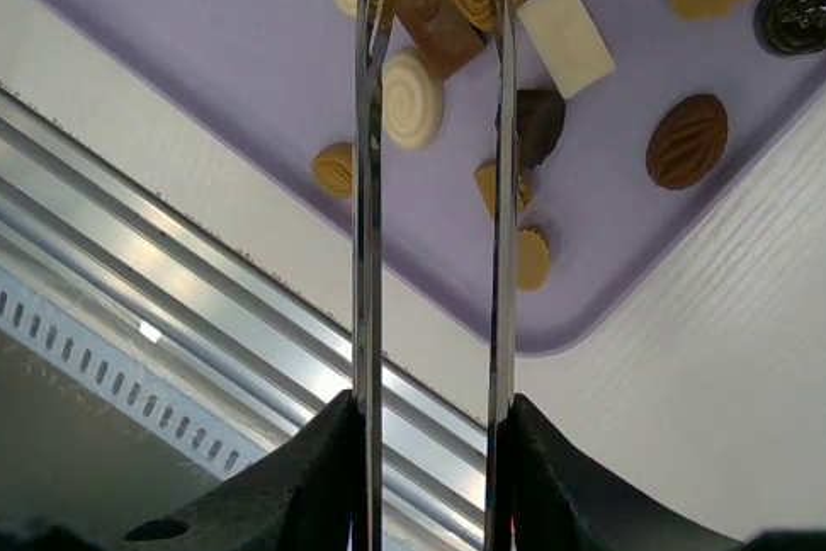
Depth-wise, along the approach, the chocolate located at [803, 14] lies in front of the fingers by 13.2 centimeters.
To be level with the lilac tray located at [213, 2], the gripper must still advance 19.2 centimeters.
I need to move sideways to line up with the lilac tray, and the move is 9.3 centimeters to the left.
